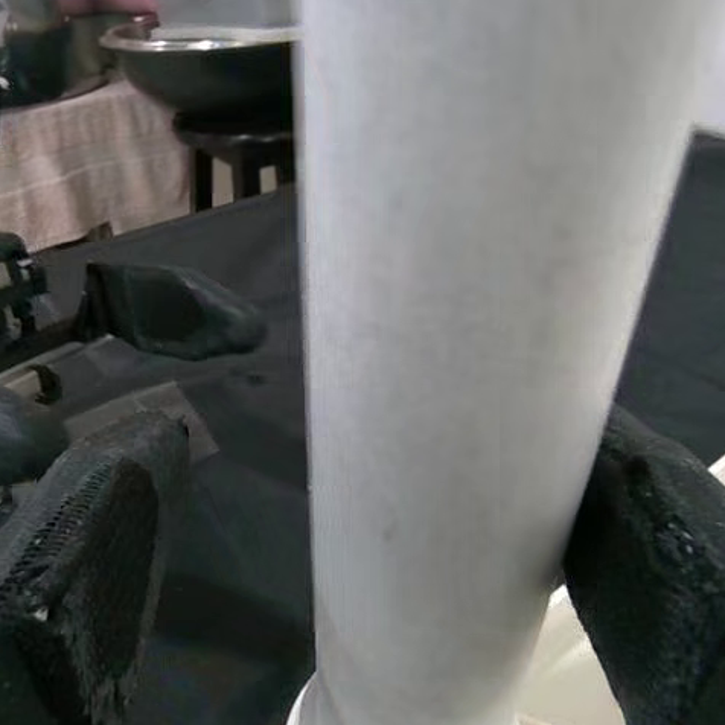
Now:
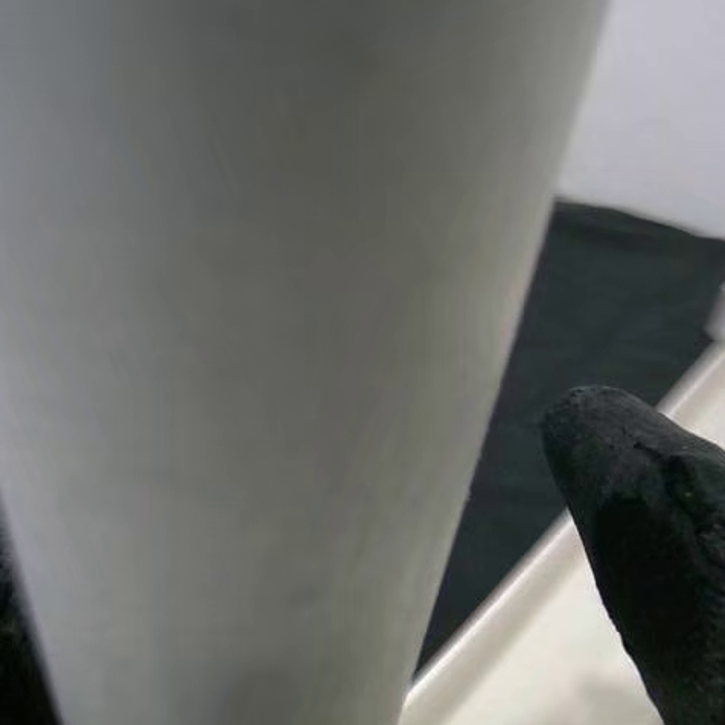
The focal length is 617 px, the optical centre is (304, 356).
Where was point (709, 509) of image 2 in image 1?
on the gripper
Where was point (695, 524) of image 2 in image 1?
on the gripper
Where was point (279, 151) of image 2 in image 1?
out of view
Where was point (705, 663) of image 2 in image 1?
on the gripper
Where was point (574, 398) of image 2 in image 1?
on the gripper
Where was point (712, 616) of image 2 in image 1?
on the gripper
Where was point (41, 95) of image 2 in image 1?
out of view
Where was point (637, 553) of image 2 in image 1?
on the gripper
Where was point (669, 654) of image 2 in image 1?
on the gripper
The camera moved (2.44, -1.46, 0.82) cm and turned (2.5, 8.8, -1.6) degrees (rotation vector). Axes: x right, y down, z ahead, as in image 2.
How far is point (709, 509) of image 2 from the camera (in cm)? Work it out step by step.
Match in image 1: it moves with the camera, so can't triangulate
Depth ~ 6.5 cm
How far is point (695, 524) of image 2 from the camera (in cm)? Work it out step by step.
Match in image 1: it moves with the camera, so can't triangulate
Depth ~ 6.5 cm
